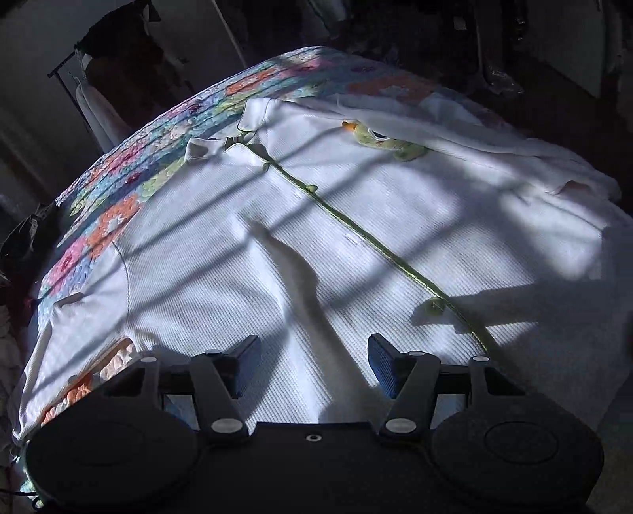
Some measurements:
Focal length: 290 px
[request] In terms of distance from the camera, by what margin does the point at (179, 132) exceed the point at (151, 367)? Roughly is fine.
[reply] Relative to the camera, the point at (179, 132) is deeper than the point at (151, 367) by 22 inches.
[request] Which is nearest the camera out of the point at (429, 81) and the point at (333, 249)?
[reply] Checking the point at (429, 81) against the point at (333, 249), the one with less depth is the point at (333, 249).
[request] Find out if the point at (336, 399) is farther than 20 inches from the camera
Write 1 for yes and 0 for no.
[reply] 0
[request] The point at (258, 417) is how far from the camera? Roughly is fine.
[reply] Measured from the camera, the point at (258, 417) is 9 inches away.
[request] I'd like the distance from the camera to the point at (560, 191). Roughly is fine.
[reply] The depth of the point at (560, 191) is 9 inches.
